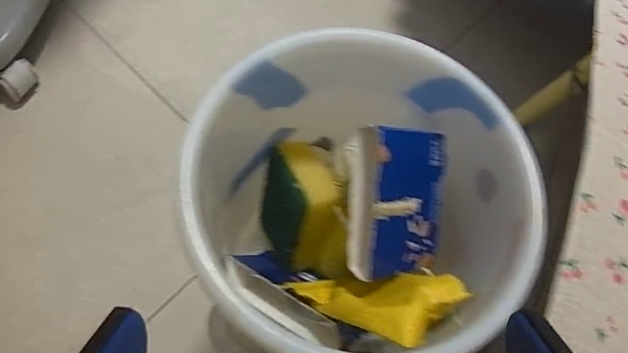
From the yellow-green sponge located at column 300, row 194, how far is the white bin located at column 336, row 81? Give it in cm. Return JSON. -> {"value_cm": 7.6}
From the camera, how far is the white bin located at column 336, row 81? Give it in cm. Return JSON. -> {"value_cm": 27.0}
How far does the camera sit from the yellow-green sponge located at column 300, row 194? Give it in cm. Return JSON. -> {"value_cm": 28.6}
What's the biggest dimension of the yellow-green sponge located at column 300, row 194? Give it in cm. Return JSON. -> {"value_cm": 9.3}
